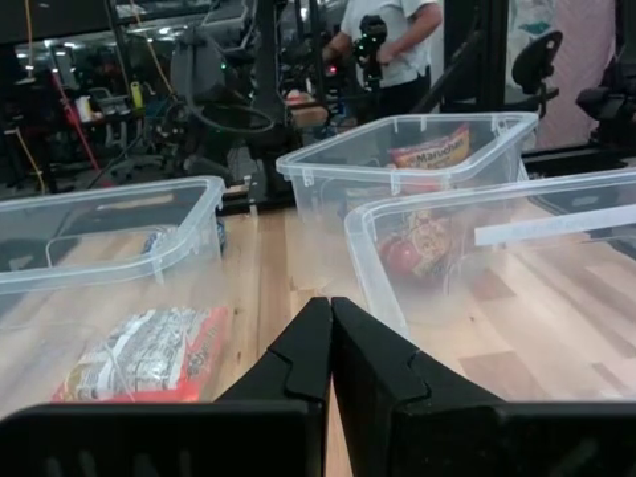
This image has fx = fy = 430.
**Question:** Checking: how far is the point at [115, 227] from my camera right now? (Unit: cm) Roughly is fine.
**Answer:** Close to 42 cm.

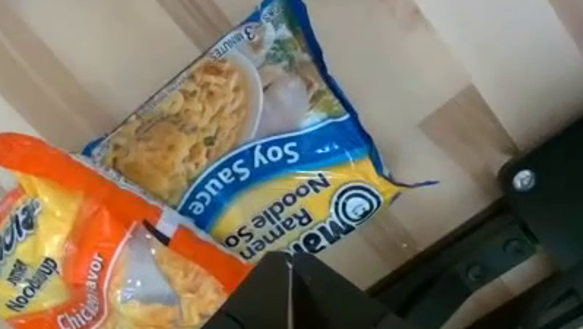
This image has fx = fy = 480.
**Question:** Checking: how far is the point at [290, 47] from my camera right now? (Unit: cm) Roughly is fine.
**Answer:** Close to 20 cm.

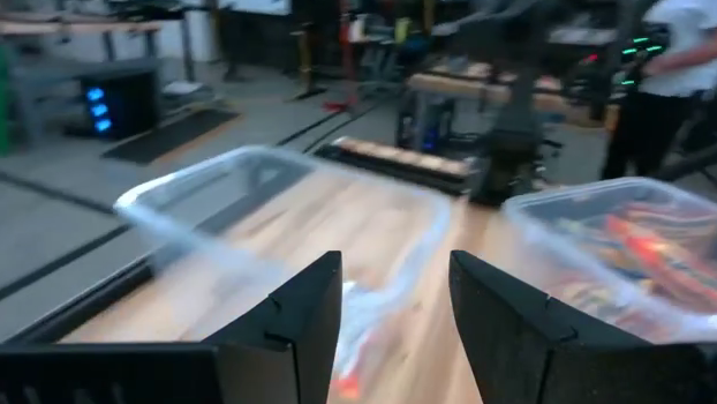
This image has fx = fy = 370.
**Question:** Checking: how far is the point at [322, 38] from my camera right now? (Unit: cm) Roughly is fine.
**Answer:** Close to 472 cm.

